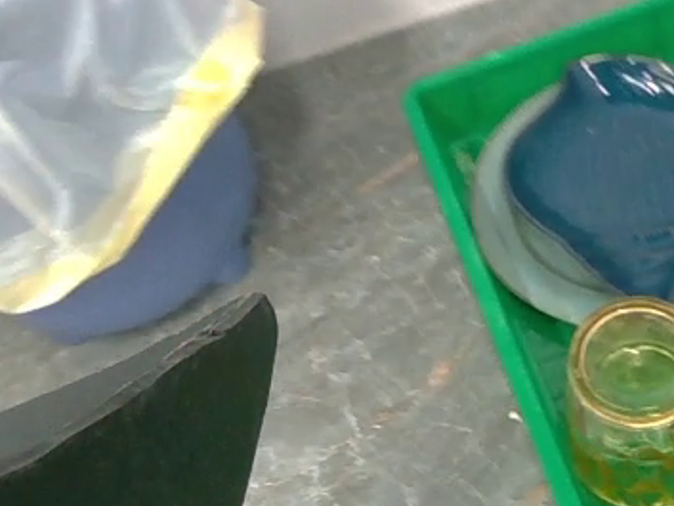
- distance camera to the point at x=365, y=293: 58 cm.
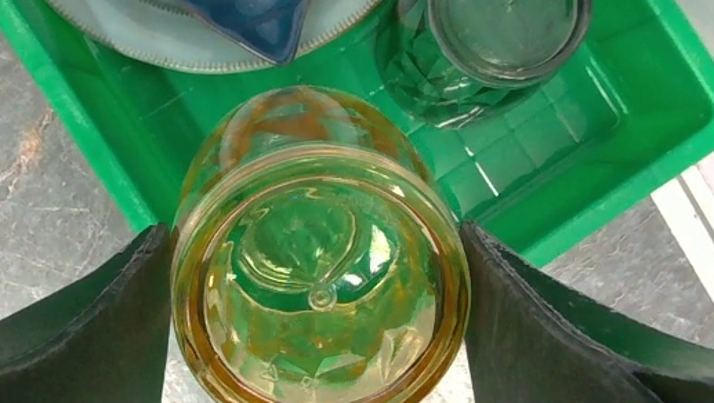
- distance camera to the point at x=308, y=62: 31 cm.
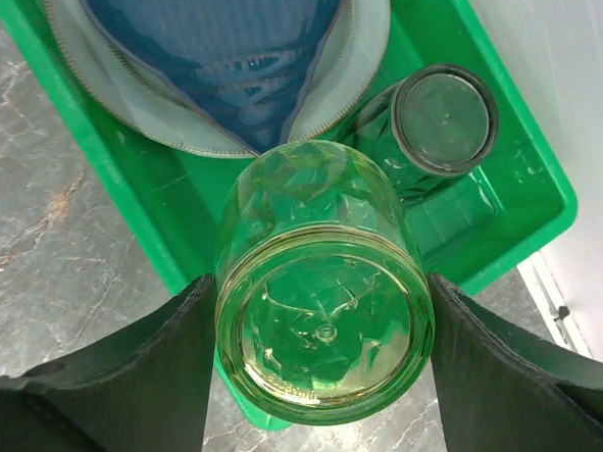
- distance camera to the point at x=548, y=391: 6 cm.
